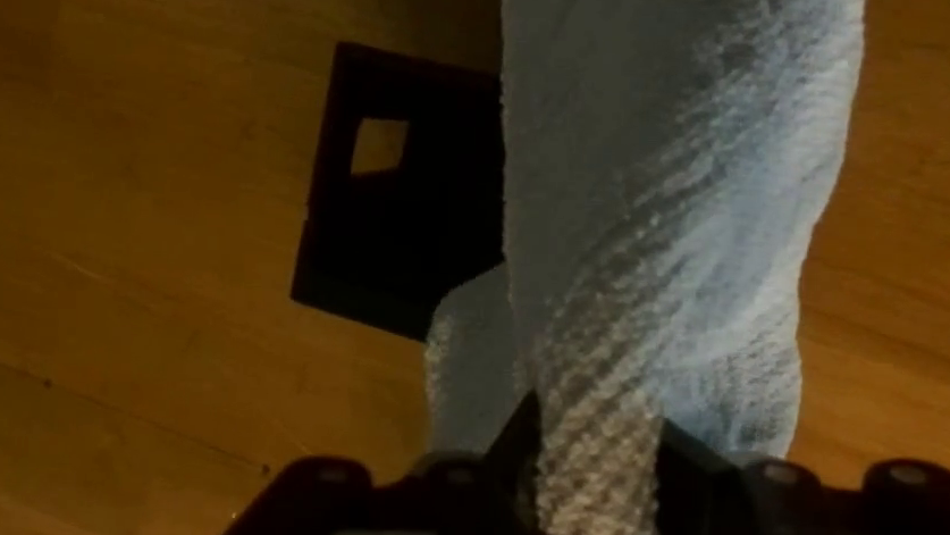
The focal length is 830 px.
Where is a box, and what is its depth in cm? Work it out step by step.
Pixel: (346, 301)
Endpoints: (385, 331), (434, 61)
Span in pixels = sqrt((434 - 385)^2 + (331 - 61)^2) = 274 px
True span ≈ 12.5 cm
Distance from the camera = focal length * true span / span in pixels = 830 * 12.5 / 274 = 37.9 cm
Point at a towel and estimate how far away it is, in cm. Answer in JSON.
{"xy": [670, 170], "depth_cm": 14.6}
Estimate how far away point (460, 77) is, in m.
0.36
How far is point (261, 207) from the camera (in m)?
0.40
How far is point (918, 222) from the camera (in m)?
0.33
